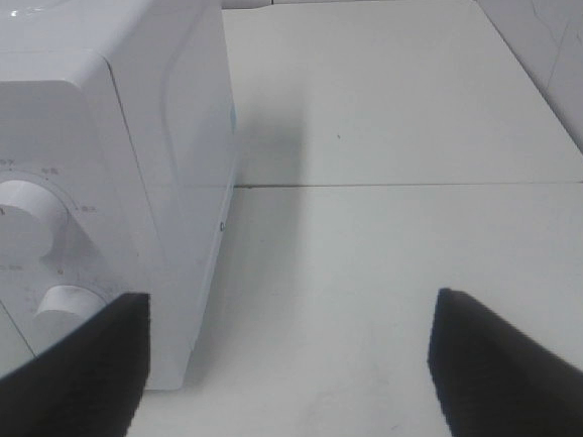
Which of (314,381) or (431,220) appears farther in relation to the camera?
(431,220)

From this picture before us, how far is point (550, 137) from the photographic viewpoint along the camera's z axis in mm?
609

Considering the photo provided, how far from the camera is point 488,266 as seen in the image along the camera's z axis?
0.459 m

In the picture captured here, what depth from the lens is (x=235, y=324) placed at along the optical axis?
42.1 cm

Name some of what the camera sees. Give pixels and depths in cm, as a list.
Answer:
- dials (13, 216): 23.8 cm

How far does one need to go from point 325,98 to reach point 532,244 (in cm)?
34.9

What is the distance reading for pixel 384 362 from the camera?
389 millimetres

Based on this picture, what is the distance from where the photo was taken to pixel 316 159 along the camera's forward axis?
1.950 feet

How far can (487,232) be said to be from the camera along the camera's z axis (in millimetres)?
493

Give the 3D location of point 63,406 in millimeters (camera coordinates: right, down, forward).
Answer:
(-34, 28, 78)

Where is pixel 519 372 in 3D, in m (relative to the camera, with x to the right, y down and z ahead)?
(0.037, 0.025, 0.083)

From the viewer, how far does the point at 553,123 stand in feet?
2.071

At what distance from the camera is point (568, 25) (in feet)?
1.979

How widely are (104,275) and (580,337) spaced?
0.354 metres

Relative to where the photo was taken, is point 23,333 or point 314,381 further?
point 314,381

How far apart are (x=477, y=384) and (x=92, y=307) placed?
246 millimetres

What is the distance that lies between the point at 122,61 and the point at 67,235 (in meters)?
0.096
